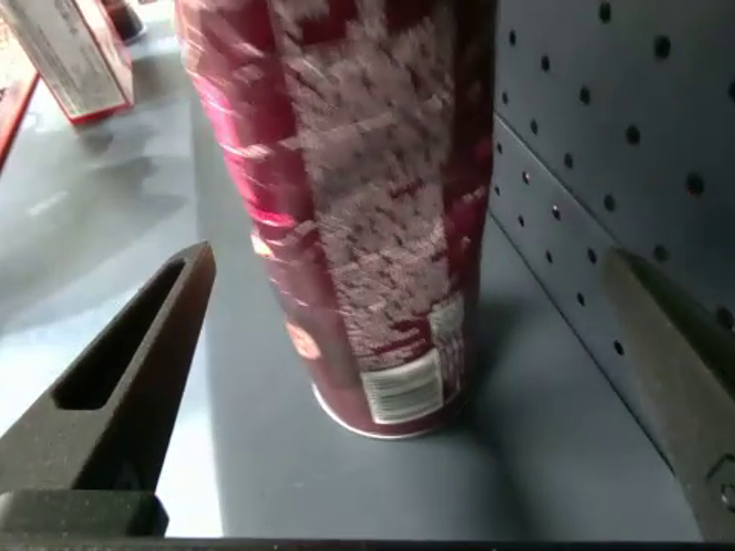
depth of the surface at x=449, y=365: 6.7in
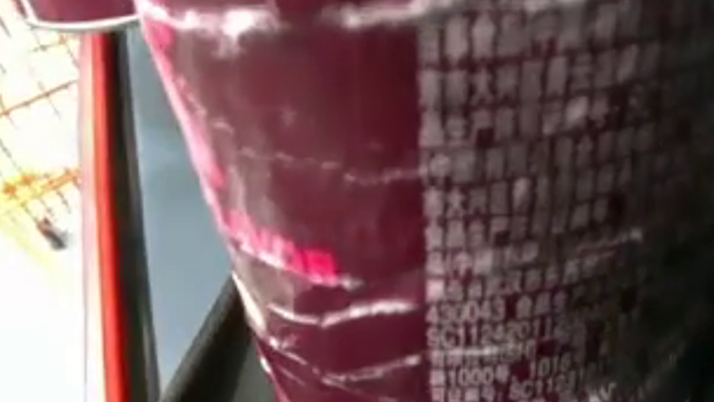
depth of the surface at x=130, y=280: 8.3in
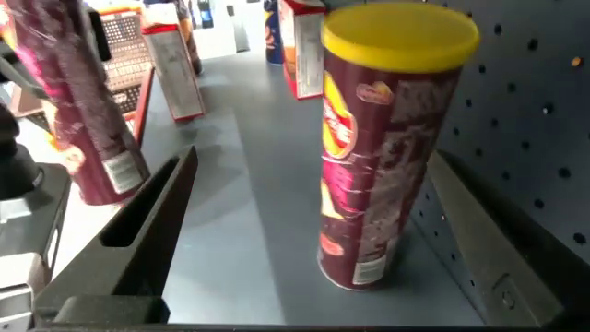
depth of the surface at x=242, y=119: 18.3in
